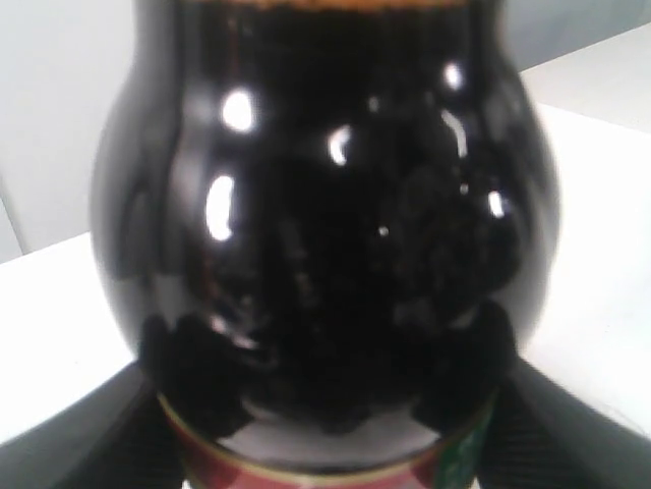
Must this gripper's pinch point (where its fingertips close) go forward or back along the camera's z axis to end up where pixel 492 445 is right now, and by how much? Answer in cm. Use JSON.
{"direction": "back", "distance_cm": 2.6}

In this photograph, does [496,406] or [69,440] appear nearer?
[69,440]

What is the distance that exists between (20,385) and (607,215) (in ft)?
1.427

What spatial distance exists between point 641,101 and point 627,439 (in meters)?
0.737

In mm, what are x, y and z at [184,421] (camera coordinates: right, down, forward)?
(-22, 32, 80)

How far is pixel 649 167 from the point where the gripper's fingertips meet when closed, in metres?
0.504

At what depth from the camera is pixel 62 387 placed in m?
0.264

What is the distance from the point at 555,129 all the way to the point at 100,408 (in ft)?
2.001

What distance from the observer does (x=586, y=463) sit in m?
0.064

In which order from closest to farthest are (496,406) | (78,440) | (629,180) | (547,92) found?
(78,440)
(496,406)
(629,180)
(547,92)

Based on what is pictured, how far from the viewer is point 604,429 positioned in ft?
0.243

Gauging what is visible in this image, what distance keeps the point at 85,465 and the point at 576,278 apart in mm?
352

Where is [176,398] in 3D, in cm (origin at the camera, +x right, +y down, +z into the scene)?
(-2.4, 2.8, 8.1)

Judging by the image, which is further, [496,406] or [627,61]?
[627,61]

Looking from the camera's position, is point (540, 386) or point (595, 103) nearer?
point (540, 386)

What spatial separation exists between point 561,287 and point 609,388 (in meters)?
0.085

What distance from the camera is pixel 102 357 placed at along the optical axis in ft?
0.924

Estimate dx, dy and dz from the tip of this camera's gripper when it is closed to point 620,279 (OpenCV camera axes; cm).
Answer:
(20.3, 0.8, 22.8)

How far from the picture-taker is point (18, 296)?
0.322 m

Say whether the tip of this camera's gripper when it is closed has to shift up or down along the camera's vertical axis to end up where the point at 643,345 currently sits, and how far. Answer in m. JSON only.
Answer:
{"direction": "down", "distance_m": 0.040}

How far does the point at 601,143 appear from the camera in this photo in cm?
55.5

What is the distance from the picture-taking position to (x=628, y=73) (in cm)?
78.9

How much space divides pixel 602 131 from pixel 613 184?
14.3 centimetres

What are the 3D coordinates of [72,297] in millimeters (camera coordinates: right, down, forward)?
(-160, 49, 323)

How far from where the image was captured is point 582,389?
0.882 feet

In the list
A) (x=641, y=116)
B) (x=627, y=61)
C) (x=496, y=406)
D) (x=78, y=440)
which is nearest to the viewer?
(x=78, y=440)

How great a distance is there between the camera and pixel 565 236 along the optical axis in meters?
0.395
